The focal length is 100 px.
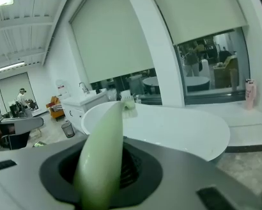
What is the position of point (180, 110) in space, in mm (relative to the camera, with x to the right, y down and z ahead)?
(472, 61, 934)

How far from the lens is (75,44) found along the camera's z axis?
1576 millimetres

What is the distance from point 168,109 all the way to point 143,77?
0.65 meters

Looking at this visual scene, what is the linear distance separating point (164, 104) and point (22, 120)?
3.655ft

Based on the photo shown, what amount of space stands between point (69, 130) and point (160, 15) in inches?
93.41

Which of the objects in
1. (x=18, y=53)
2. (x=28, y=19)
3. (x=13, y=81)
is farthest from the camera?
(x=13, y=81)

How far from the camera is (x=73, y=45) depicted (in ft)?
5.08

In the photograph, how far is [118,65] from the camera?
130.9cm

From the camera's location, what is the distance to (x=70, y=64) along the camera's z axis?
181.4 cm

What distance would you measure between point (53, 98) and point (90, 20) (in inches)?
170.75

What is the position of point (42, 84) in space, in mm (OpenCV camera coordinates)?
(-4776, -933, 3743)

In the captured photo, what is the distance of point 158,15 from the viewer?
675mm

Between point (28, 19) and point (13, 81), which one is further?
point (13, 81)

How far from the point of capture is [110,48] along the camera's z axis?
4.041ft

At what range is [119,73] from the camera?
1.37m

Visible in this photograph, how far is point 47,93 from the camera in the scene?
4026mm

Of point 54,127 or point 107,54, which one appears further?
point 54,127

